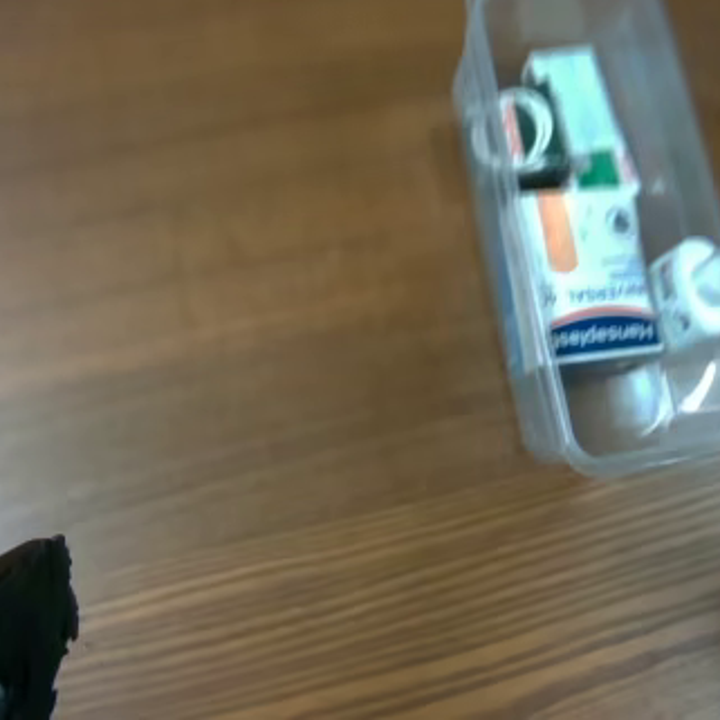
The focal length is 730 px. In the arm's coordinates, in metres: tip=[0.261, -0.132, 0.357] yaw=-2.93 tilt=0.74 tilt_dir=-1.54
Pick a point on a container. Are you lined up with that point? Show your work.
Container: pixel (642, 413)
Going straight down, the gripper lands at: (329, 530)
Gap right in the picture: about 0.209 m
Gap up in the picture: about 0.078 m
Picture right, in the arm's axes = (cos(yaw), sin(yaw)) = (cos(-2.93), sin(-2.93)) = (-0.978, -0.210)
Picture up, in the arm's axes = (-sin(yaw), cos(yaw)) = (0.210, -0.978)
Move = gap right * picture right + gap up * picture up = 0.209 * (-0.978, -0.210) + 0.078 * (0.210, -0.978) = (-0.188, -0.120) m
Goal = tip + move = (0.261, -0.132) + (-0.188, -0.120) = (0.073, -0.252) m
Length of the move = sqrt((-0.188)^2 + (-0.120)^2) = 0.223 m
Lined up (within 0.02 m)? 0.223 >= 0.02, so no
